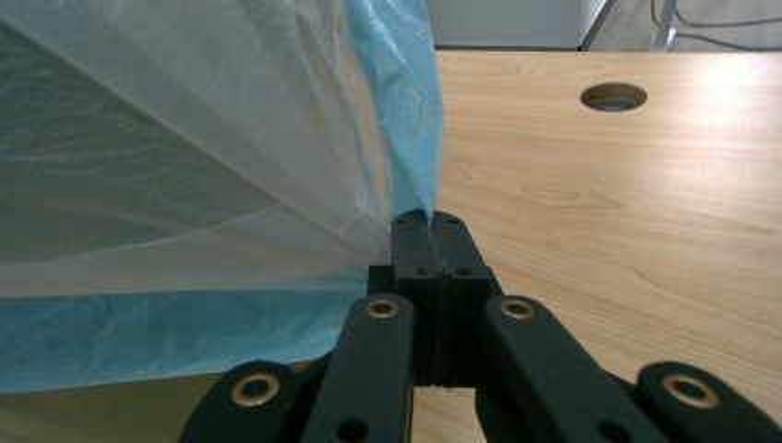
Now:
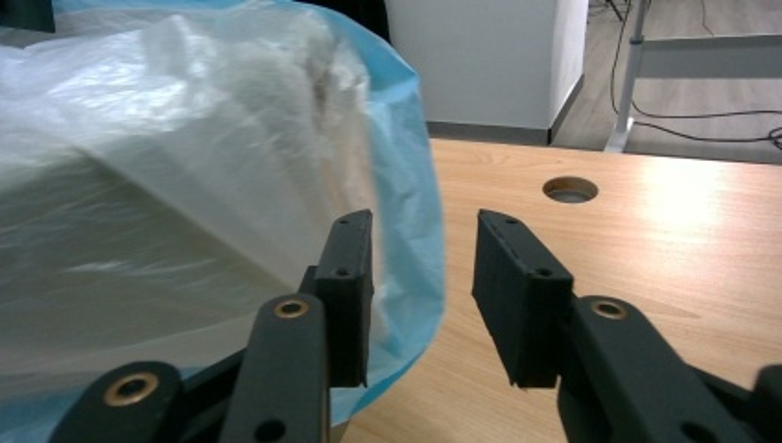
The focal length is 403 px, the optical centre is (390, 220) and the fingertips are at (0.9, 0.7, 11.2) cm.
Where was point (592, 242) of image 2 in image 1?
[640, 154]
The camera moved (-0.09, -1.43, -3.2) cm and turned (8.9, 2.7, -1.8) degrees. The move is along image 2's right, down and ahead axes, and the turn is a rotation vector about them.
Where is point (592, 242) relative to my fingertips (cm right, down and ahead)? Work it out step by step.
Same point in image 1: (640, 154)
Lens distortion: small
With the camera's turn undone = (640, 154) rotated by (-8.9, -2.7, 1.8) degrees = (613, 225)
Disparity in x = 613 - 592 = 21 px
Pixels from centre = 613 - 390 = 223 px
Depth = (focal length × move right - pixels from centre × move ahead) / disparity = (403 × (-0.09) - 223 × (-3.2)) / 21 = (-36.27 - (-713.6)) / 21 = 677.33 / 21 = 32.3 cm
Right of the camera ≈ 16.4 cm
Down from the camera ≈ 1.8 cm
Offset = (right, down, depth) - fingertips = (16.4, 1.8, 32.3) - (0.9, 0.7, 11.2) = (15.5, 1.1, 21.1) cm
Between the fingers? no
